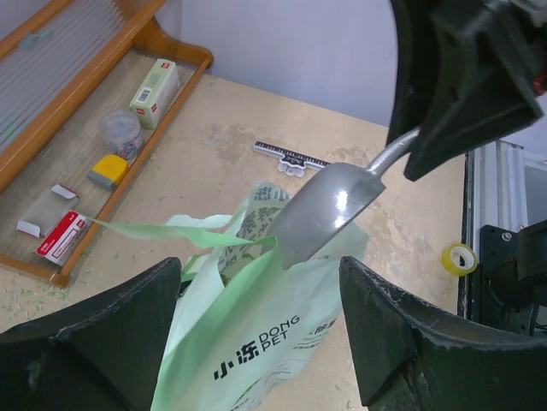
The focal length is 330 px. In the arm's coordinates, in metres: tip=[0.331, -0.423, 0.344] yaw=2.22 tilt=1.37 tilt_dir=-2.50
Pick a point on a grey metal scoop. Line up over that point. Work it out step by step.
Grey metal scoop: pixel (335, 196)
Going straight down, the gripper lands at: (258, 308)
Gap right in the picture: about 0.048 m
Gap up in the picture: about 0.062 m
Picture right, in the arm's axes = (cos(yaw), sin(yaw)) = (cos(2.22), sin(2.22)) = (-0.605, 0.797)
Picture up, in the arm's axes = (-sin(yaw), cos(yaw)) = (-0.797, -0.605)
Move = gap right * picture right + gap up * picture up = 0.048 * (-0.605, 0.797) + 0.062 * (-0.797, -0.605) = (-0.078, 0.001) m
New position = tip + move = (0.331, -0.423) + (-0.078, 0.001) = (0.253, -0.422) m
Distance to move = sqrt((-0.078)^2 + 0.001^2) = 0.078 m
Lined up before moving (within 0.02 m)? 0.078 >= 0.02, so no
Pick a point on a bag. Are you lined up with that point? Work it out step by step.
Bag: pixel (245, 336)
Going straight down, the gripper lands at: (258, 308)
Gap right in the picture: about -0.007 m
Gap up in the picture: about -0.015 m
Picture right, in the arm's axes = (cos(yaw), sin(yaw)) = (cos(2.22), sin(2.22)) = (-0.605, 0.797)
Picture up, in the arm's axes = (-sin(yaw), cos(yaw)) = (-0.797, -0.605)
Move = gap right * picture right + gap up * picture up = -0.007 * (-0.605, 0.797) + (-0.015) * (-0.797, -0.605) = (0.016, 0.003) m
New position = tip + move = (0.331, -0.423) + (0.016, 0.003) = (0.347, -0.420) m
Distance to move = sqrt(0.016^2 + 0.003^2) = 0.016 m
Lined up (within 0.02 m)? 0.016 < 0.02, so yes
